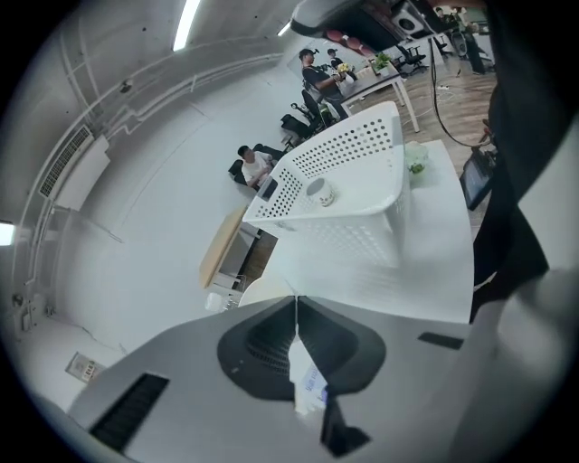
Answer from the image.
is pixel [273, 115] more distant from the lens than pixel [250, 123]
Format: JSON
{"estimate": true}
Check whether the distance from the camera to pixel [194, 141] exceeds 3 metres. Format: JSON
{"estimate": false}
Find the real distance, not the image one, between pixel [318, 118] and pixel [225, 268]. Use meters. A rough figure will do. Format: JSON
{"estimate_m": 4.0}
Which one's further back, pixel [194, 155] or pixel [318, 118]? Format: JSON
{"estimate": "pixel [318, 118]"}
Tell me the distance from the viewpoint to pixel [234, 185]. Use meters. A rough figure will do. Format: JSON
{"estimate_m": 2.4}
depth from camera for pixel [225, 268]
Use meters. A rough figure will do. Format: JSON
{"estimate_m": 2.2}
